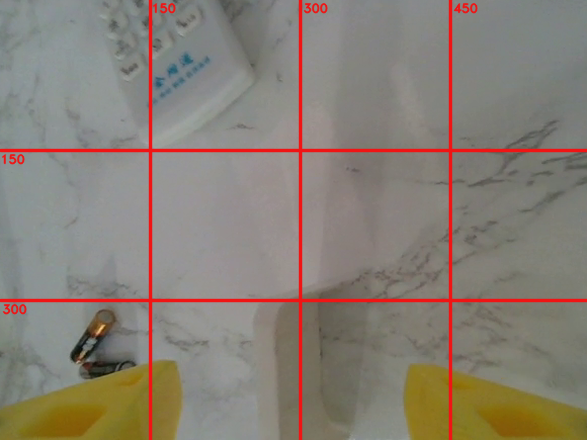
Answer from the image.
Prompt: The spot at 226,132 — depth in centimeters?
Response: 16.3 centimetres

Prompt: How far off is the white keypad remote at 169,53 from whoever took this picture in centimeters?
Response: 14.3 centimetres

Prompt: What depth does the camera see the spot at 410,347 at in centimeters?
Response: 12.3 centimetres

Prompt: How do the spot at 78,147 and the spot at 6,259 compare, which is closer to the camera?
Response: the spot at 78,147

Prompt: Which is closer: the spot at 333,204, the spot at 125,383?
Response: the spot at 125,383

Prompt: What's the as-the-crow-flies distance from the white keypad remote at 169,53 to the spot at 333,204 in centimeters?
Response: 8.0 centimetres

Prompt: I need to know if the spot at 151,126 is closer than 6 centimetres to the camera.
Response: no

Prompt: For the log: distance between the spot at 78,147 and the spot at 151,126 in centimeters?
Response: 10.9 centimetres

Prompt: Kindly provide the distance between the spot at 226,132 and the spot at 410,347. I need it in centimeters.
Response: 10.6 centimetres

